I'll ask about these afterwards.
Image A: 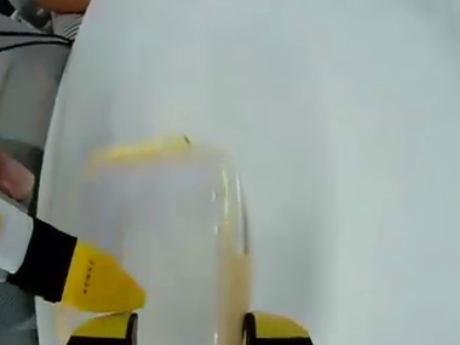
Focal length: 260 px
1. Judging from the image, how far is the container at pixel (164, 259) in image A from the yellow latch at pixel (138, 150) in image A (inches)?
The container at pixel (164, 259) in image A and the yellow latch at pixel (138, 150) in image A sit about 3.9 in from each other.
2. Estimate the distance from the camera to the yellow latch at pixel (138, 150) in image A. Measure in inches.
The yellow latch at pixel (138, 150) in image A lies at roughly 8.6 in from the camera.
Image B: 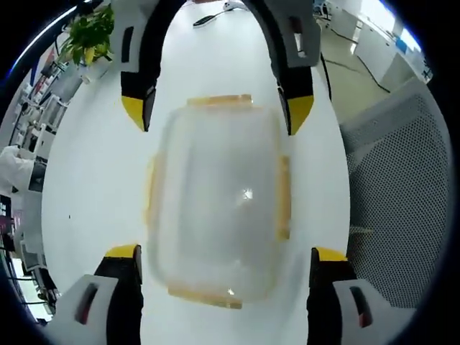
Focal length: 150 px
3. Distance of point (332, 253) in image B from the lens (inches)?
From the lens, point (332, 253) in image B is about 3.0 in away.
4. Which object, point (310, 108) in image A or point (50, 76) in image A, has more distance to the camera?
Between point (310, 108) in image A and point (50, 76) in image A, the one lying at greater depth is point (50, 76) in image A.
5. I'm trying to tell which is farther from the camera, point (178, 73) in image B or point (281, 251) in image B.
Comparing how far point (178, 73) in image B and point (281, 251) in image B are from the camera, the farther is point (178, 73) in image B.
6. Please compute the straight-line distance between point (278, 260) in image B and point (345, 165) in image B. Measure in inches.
The straight-line distance between point (278, 260) in image B and point (345, 165) in image B is 6.2 in.
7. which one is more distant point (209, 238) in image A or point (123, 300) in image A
Of point (209, 238) in image A and point (123, 300) in image A, the more distant from the viewpoint is point (209, 238) in image A.
